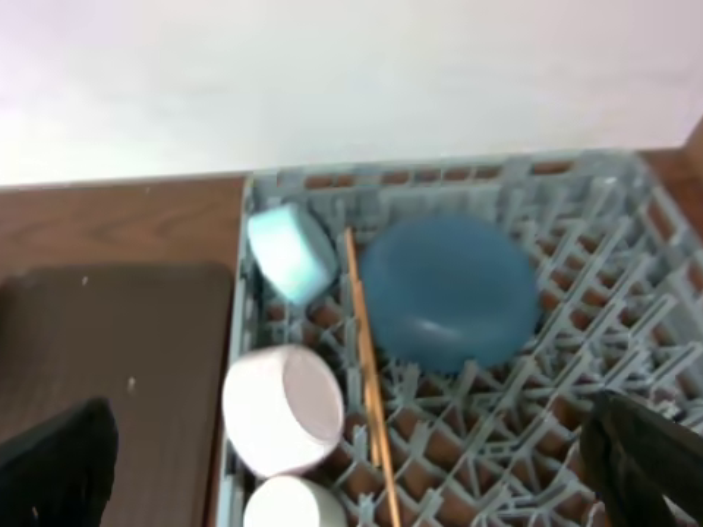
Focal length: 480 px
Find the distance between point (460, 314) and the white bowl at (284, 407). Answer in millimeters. 184 mm
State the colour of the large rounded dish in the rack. The large rounded dish is blue.
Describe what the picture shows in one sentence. A grey plastic rack holding cups, a rounded dish and a pair of thin sticks stands on a wooden surface beside a dark flat board, with dark gripper fingers at the edges.
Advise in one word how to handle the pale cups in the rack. Gently
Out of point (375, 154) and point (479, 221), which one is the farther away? point (375, 154)
